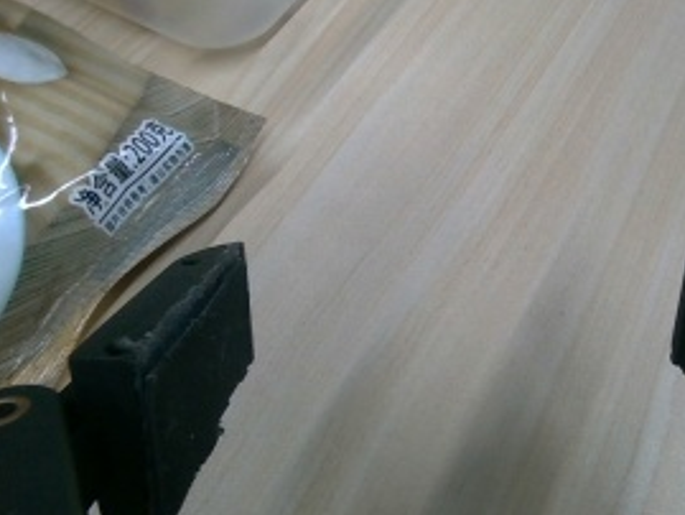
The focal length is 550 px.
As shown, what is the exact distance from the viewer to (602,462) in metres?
0.121

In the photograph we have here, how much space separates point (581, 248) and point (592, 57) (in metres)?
0.072

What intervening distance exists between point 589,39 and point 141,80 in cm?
14.2

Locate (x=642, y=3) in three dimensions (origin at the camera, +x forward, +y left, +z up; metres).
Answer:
(0.180, -0.106, 0.090)

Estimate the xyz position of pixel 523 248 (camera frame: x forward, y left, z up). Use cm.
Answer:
(14.5, -4.9, 0.2)

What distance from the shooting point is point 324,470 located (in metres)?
0.128

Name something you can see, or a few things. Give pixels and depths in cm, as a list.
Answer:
- food bag [67, 174]: 14.1 cm

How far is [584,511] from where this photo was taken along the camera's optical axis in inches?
4.61

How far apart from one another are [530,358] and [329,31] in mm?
125

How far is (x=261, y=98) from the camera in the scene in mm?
176

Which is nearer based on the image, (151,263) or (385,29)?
(151,263)

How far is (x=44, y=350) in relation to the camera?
0.454 feet

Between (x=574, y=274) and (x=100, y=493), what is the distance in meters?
0.117

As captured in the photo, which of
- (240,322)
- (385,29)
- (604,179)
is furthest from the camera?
(385,29)

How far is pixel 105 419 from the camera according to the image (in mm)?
68

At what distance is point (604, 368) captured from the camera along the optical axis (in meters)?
0.129

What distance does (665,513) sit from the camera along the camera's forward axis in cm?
11.4

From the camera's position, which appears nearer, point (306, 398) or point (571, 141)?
point (306, 398)
